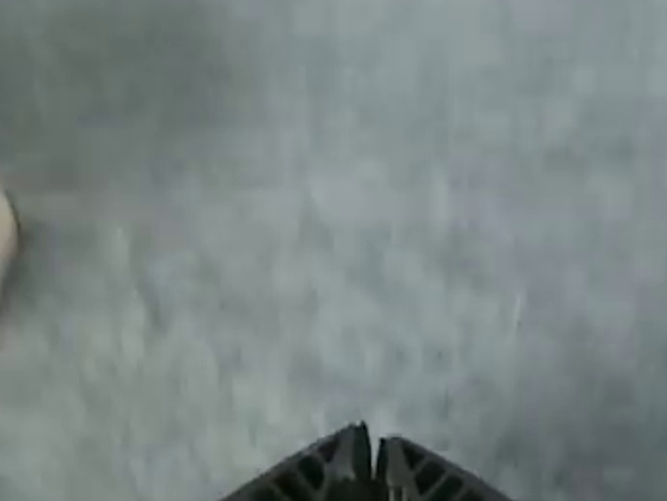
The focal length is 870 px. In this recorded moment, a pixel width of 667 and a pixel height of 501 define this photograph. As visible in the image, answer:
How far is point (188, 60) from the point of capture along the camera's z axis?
26.0 centimetres

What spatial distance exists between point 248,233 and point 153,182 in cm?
3.0

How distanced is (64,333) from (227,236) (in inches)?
1.78

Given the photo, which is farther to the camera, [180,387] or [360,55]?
[360,55]

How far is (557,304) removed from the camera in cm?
21.3

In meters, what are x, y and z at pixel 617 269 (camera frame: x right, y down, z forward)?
(0.072, 0.005, 0.217)

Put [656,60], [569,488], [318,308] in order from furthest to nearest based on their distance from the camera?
[656,60], [318,308], [569,488]

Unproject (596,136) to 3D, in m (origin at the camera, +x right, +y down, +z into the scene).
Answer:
(0.073, -0.032, 0.238)

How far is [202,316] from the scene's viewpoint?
219mm

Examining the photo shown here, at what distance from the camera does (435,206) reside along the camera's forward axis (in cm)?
23.0

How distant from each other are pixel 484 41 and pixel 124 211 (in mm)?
113

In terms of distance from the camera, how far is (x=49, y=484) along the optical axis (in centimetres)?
20.1

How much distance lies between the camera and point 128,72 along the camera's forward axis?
0.26 meters

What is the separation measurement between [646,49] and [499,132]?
5.4 cm

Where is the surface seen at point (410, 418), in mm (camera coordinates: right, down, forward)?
(18, 39, 202)

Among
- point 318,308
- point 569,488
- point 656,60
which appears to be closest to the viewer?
point 569,488

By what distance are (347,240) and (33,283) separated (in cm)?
7.8

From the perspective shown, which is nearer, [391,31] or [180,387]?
[180,387]

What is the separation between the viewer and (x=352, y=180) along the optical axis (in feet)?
0.78

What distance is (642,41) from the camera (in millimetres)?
253

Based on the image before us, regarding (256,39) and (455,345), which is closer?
(455,345)

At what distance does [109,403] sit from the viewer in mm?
210
